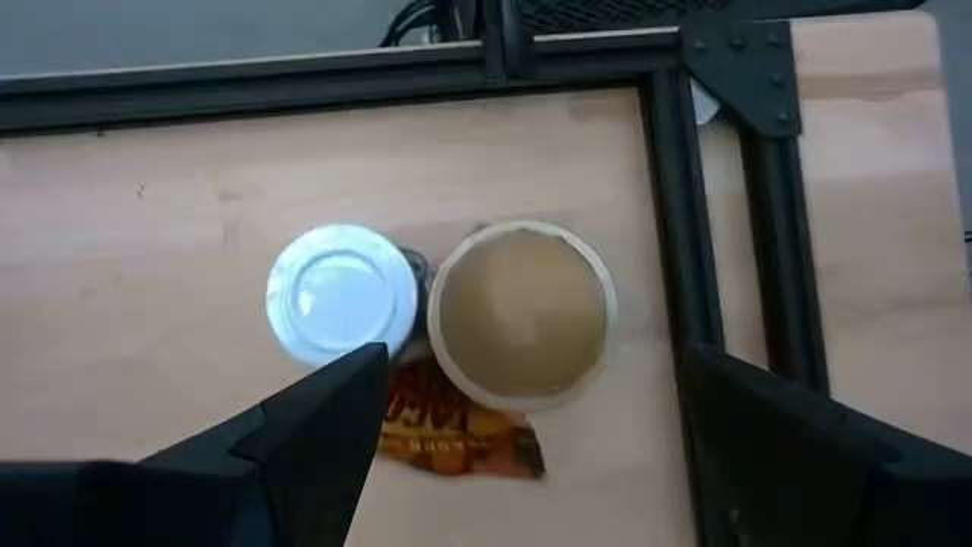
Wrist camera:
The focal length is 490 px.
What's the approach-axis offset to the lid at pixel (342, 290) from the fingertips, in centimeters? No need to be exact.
4 cm
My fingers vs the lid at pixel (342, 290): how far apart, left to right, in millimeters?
left: 55 mm
